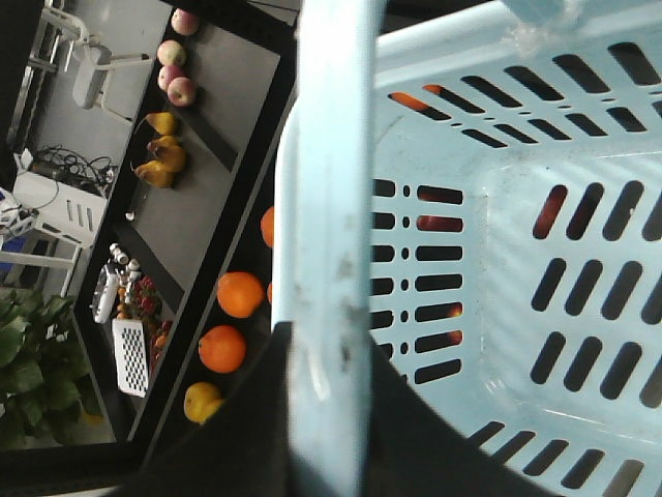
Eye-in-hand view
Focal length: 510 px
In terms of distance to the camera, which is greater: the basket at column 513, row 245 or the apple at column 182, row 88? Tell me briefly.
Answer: The apple, I'd say.
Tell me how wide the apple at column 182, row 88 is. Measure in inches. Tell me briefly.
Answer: Somewhere near 3.1 inches.
